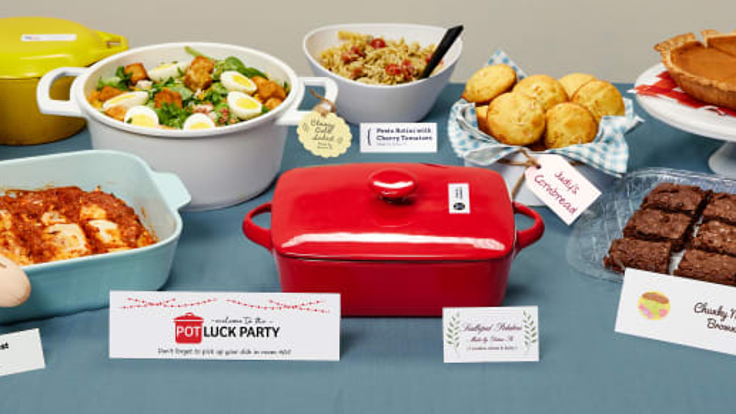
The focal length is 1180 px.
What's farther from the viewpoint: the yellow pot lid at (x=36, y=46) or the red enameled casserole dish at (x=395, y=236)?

yellow pot lid

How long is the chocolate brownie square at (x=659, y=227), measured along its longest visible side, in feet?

0.2

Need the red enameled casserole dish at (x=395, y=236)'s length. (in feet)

0.9

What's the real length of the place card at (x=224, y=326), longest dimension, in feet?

0.7

